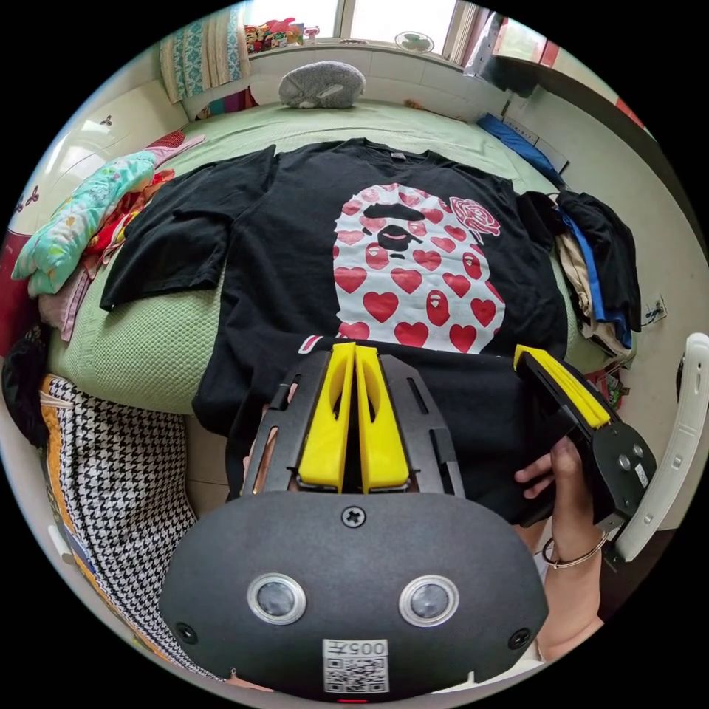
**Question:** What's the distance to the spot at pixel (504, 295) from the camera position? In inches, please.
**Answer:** 10.5 in

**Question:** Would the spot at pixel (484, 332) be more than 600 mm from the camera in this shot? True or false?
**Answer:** false

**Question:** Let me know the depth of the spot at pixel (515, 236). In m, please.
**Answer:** 0.298 m

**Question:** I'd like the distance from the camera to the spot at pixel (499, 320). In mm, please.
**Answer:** 263 mm

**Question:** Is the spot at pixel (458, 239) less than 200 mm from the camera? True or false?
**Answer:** false

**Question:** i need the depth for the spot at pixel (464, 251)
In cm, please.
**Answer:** 28.2 cm

